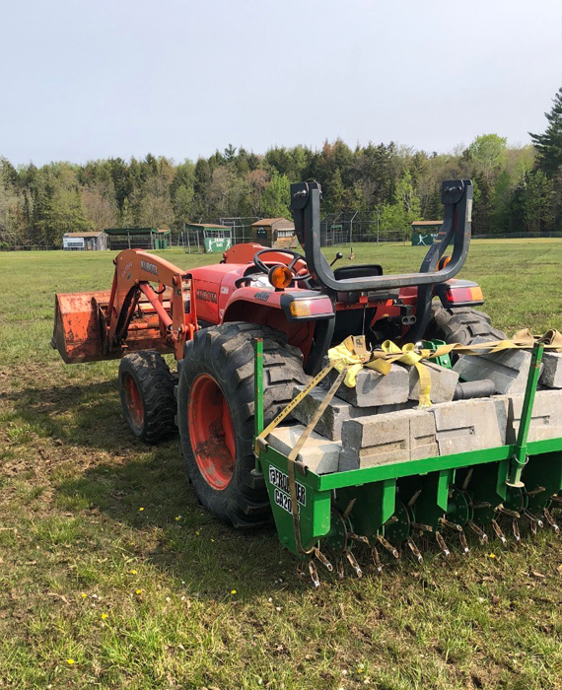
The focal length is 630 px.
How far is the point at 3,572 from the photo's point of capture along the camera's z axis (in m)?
3.62

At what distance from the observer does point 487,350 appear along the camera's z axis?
12.3 feet

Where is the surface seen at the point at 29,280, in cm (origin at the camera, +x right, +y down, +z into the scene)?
(-998, -256, 2478)

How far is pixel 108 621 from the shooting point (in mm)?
3127

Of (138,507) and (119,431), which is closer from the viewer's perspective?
(138,507)

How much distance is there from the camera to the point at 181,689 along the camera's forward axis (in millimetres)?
2695

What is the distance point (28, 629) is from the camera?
122 inches

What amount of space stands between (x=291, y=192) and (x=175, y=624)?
2.49m

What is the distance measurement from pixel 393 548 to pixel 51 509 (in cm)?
251

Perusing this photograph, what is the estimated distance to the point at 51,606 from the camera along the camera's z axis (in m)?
3.28

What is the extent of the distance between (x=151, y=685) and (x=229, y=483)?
1.37 metres

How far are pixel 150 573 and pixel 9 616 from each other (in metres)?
0.74

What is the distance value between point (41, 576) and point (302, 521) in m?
1.62

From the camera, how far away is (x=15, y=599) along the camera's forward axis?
3.36 metres

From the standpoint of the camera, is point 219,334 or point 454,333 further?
point 454,333

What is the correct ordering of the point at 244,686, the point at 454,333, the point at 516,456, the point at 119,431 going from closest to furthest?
the point at 244,686, the point at 516,456, the point at 454,333, the point at 119,431

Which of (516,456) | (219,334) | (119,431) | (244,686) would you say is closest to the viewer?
(244,686)

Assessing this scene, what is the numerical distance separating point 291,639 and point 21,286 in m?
21.2

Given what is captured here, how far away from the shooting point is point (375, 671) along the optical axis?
2750 mm

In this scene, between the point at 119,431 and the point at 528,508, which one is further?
the point at 119,431

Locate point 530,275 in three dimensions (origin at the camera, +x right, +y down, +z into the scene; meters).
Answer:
(7.89, -2.19, 19.73)

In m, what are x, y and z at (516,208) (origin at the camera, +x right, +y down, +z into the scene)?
(26.15, -15.19, 69.56)

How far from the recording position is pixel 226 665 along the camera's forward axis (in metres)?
2.80
